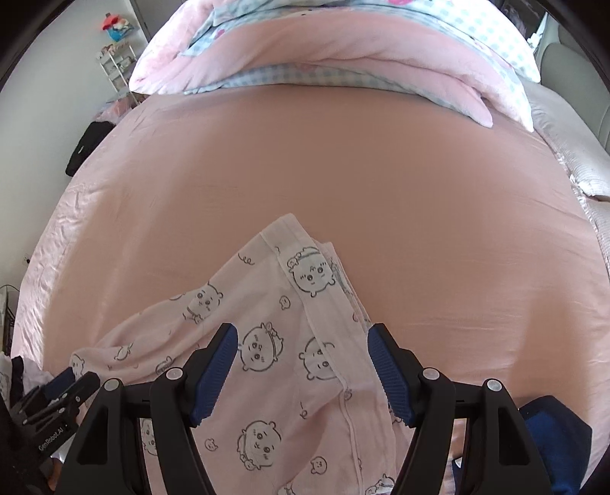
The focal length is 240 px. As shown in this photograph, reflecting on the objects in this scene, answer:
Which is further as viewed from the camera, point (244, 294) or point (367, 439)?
point (244, 294)

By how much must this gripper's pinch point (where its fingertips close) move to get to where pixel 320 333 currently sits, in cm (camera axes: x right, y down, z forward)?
(1.2, 2.0, 6.5)

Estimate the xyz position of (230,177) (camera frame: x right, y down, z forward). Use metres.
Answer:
(-0.105, -0.125, 0.305)

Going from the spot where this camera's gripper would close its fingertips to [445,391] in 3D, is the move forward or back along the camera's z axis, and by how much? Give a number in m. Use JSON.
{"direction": "back", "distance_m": 0.065}

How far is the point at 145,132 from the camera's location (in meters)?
0.48

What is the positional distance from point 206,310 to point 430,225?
24.8cm

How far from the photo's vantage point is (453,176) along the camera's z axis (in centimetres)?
25.1

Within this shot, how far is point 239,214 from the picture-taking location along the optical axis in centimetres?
26.9

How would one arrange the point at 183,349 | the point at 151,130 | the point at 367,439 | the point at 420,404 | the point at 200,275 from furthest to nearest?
the point at 151,130 → the point at 200,275 → the point at 183,349 → the point at 367,439 → the point at 420,404

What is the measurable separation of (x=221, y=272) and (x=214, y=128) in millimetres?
332

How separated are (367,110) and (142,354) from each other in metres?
0.49

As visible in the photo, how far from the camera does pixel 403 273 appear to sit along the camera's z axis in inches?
8.16

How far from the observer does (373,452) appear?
0.453 feet

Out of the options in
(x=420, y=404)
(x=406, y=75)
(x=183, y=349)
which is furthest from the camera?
(x=406, y=75)

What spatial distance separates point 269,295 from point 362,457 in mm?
166

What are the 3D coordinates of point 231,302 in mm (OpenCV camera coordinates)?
(-70, 35, 218)

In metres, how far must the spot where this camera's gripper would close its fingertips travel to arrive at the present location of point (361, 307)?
0.09

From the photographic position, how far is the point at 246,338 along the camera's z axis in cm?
19.8

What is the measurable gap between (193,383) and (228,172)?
0.30 metres

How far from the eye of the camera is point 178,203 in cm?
30.0

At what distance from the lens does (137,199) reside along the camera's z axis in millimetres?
332

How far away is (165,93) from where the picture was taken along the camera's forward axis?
39.9 cm

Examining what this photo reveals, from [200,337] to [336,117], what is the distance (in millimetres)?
380

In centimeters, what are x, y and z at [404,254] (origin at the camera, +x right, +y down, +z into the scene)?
(9.7, -1.2, 21.5)

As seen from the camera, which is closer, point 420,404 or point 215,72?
point 420,404

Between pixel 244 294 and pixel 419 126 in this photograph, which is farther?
pixel 419 126

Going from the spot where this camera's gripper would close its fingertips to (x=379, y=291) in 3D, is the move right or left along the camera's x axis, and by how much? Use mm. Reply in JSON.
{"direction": "right", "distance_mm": 66}
